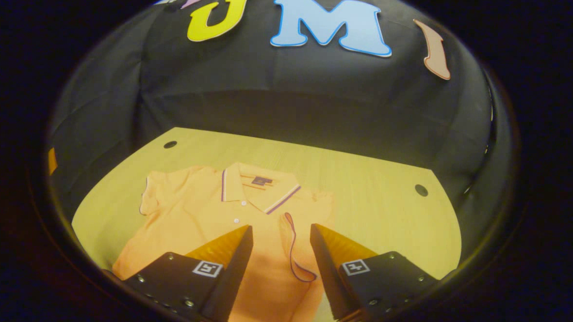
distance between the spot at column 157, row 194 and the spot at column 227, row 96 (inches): 16
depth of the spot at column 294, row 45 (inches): 13
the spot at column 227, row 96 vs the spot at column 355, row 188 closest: spot at column 355, row 188
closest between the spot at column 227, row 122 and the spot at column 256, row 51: spot at column 256, row 51
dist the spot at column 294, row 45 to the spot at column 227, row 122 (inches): 15
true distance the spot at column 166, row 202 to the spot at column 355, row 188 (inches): 17
